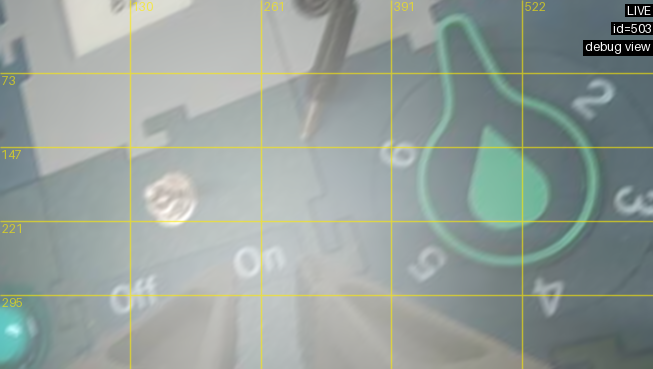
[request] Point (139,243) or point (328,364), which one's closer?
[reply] Point (328,364), it seems.
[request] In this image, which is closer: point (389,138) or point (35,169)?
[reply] Going with point (389,138).
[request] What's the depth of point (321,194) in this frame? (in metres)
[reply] It's roughly 0.218 m from the lens.
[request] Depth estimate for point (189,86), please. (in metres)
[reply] Roughly 0.233 m from the viewpoint.
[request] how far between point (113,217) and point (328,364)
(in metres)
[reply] ~0.139 m
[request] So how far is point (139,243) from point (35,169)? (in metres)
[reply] 0.052 m
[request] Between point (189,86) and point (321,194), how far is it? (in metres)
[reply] That's roughly 0.059 m.
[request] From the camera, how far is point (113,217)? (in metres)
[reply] The camera is 0.238 m from point (113,217).
